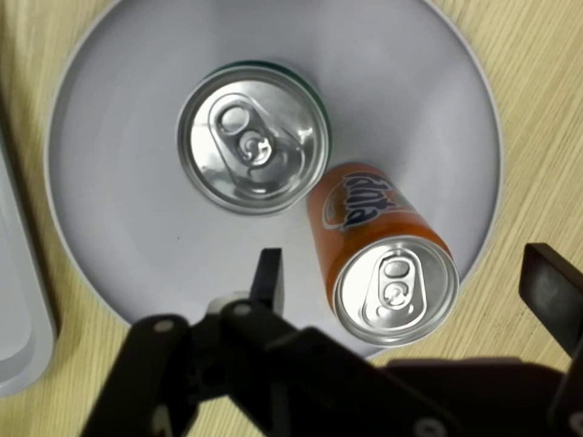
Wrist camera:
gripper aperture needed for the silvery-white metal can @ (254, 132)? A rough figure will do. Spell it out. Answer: five centimetres
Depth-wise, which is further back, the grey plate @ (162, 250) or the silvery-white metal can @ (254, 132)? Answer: the grey plate
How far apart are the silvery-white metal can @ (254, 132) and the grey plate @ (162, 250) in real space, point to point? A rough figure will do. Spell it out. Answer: sixteen centimetres
